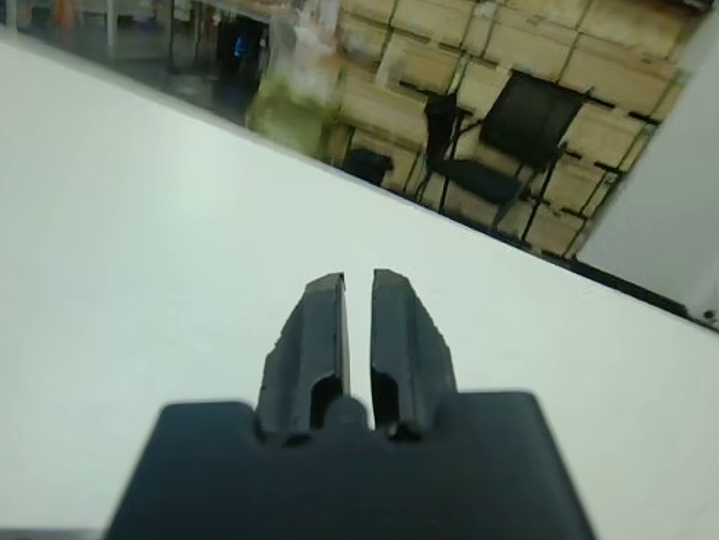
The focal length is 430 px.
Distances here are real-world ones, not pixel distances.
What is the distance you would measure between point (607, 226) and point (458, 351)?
227.1cm

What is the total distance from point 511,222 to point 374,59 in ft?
4.039

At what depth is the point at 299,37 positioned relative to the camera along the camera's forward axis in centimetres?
225.3

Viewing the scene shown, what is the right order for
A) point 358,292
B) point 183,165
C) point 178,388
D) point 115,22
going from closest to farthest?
point 178,388
point 358,292
point 183,165
point 115,22

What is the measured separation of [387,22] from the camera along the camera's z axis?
2495 mm

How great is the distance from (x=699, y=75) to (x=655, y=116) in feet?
0.723

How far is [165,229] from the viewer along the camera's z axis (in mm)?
386

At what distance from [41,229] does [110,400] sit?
18.5cm

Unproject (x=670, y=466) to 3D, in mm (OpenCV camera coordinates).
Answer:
(234, 148, 315)

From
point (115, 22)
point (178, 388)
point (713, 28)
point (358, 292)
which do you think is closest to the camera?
point (178, 388)

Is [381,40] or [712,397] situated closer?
[712,397]

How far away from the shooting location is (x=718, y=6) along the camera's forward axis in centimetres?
188.8

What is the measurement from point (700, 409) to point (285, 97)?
2.297 metres

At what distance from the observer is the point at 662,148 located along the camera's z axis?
2084 mm

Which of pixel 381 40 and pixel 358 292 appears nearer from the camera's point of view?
pixel 358 292

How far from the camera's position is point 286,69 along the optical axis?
2.299 meters

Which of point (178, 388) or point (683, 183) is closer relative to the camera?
point (178, 388)

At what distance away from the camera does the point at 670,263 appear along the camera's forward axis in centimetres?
219.6

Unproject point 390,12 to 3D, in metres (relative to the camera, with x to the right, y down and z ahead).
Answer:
(0.168, -1.406, 2.470)

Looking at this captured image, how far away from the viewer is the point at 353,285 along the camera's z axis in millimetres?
397

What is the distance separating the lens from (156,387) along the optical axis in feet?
0.805

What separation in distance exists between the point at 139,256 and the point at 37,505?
203mm

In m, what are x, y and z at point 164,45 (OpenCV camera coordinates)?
(-1.567, -1.790, 3.591)
